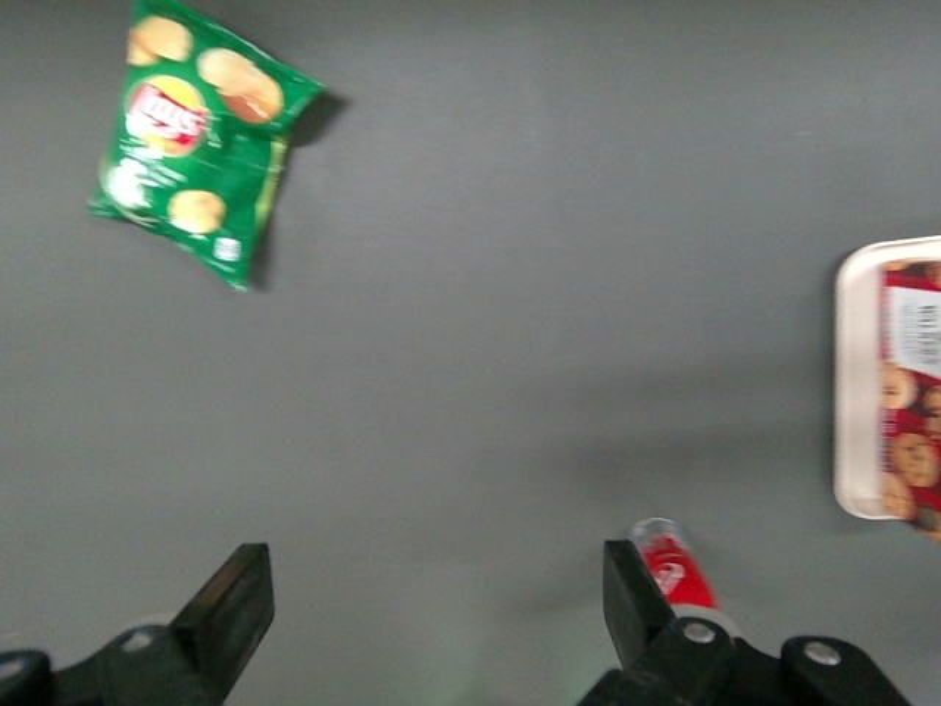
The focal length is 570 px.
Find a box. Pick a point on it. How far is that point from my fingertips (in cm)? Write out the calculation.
Where the fingertips would meet: pixel (432, 543), depth ≈ 16.3 cm
Box: pixel (915, 399), depth ≈ 49.2 cm
Forward = object depth - fingertip depth = 49.2 - 16.3 = 32.9 cm
Right of the fingertips ≈ 39.5 cm
Down from the fingertips ≈ -1.9 cm
Straight-line distance = √(forward² + right² + down²) = √(32.9² + 39.5² + (-1.9)²) = 51.4 cm
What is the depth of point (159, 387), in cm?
60.1
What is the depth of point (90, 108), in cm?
54.6
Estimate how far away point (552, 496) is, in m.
0.588
